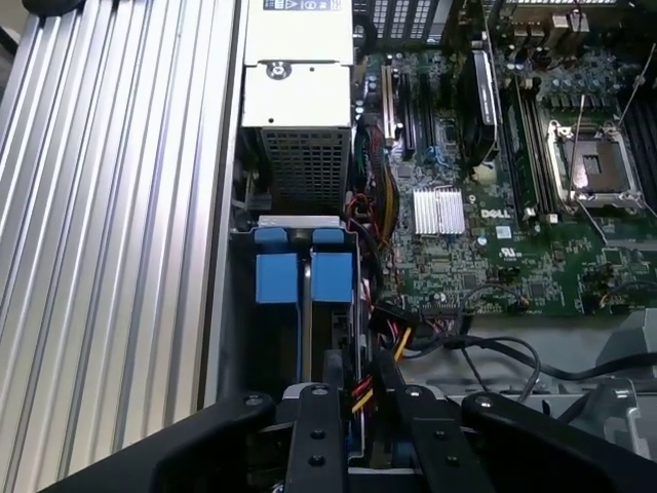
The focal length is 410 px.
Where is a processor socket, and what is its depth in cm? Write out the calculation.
Location: (603, 177)
Edges: (552, 163), (631, 165)
Size in the image = sqrt((631 - 552)^2 + (165 - 163)^2) = 79 px
Actual size: about 7.7 cm
Depth = focal length * actual size / size in the image = 410 * 7.7 / 79 = 40.0 cm
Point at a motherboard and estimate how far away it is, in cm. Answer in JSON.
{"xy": [565, 259], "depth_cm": 36.4}
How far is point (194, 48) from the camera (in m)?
0.469
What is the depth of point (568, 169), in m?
0.386
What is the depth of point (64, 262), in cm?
38.3
